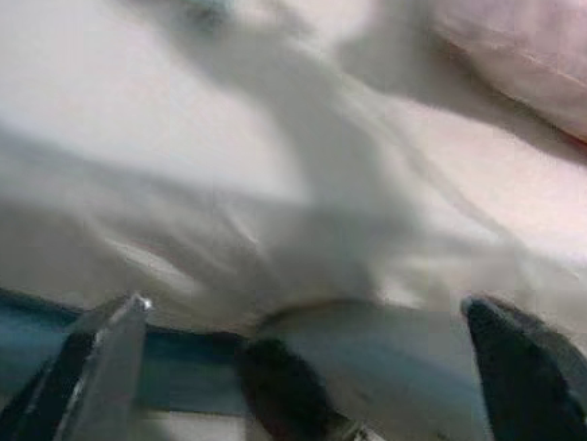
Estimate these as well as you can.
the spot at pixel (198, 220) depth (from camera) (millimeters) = 307
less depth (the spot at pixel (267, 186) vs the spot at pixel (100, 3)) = spot at pixel (267, 186)
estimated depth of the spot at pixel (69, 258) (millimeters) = 310
